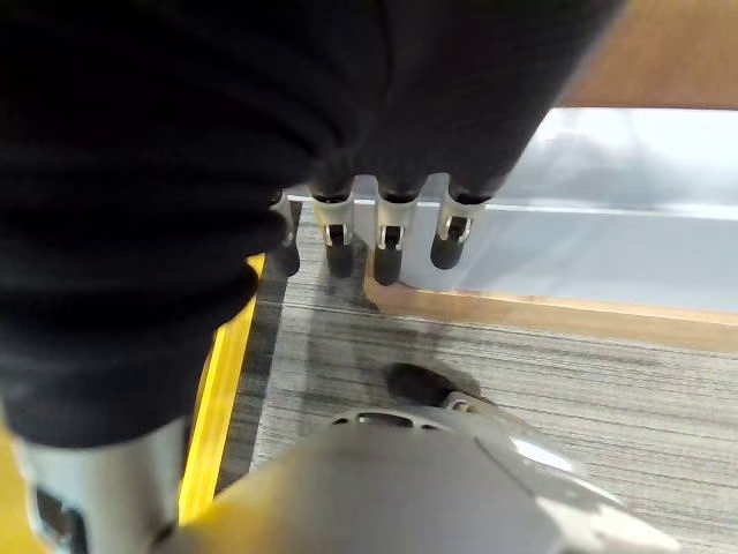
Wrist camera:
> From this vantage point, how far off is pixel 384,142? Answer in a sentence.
Pixel 384,142 lies at roughly 9.2 centimetres from the camera.
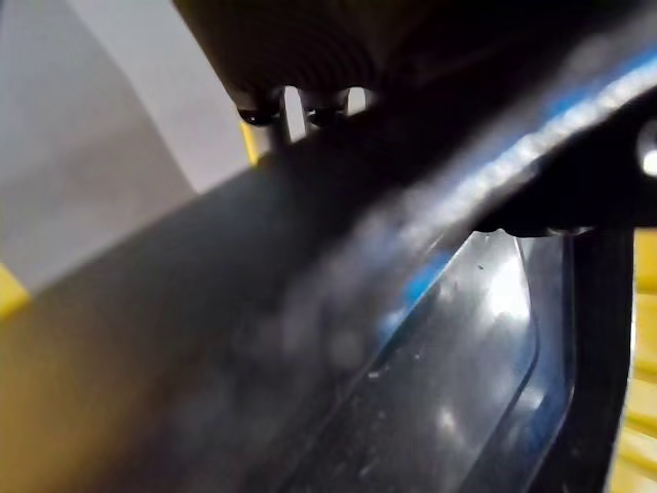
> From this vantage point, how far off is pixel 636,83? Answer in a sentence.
Pixel 636,83 lies at roughly 4.2 centimetres from the camera.
